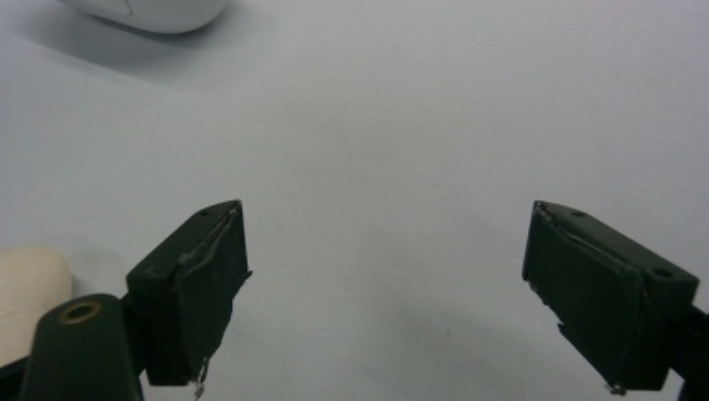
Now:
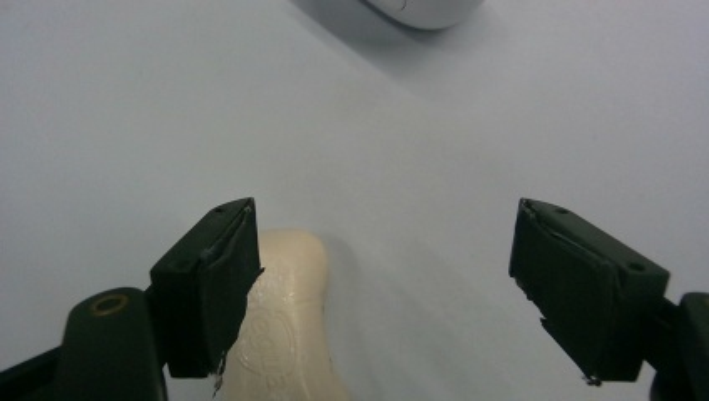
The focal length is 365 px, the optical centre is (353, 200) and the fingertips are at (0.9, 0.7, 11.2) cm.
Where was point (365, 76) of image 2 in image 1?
[124, 87]
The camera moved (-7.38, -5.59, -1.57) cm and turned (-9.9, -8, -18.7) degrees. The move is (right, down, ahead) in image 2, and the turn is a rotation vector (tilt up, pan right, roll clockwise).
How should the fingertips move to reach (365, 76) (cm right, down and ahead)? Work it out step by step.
Match in image 1: (124, 87)
Lens distortion: small
Without the rotation = (124, 87) rotated by (9.9, 8, 18.7) degrees = (231, -38)
Disparity in x = 231 − 365 = -134 px
Pixels from centre = 231 − 353 = -122 px
Depth = (focal length × move right − pixels from centre × move ahead) / disparity = (365 × (-7.38) − (-122) × (-1.57)) / (-134) = (-2693.7 − 191.54) / (-134) = -2885.24 / (-134) = 21.5 cm
Right of the camera = (x − centre x) × depth / focal length = (365 − 353) × 21.5 / 365 = 0.7 cm
Down from the camera = (y − centre y) × depth / focal length = (76 − 200) × 21.5 / 365 = -7.3 cm
From the fingertips = (right, down, depth) − fingertips = (0.7, -7.3, 21.5) − (0.9, 0.7, 11.2) = (-0.2, -8.0, 10.3) cm
Would closing now pinch that exact spot? no
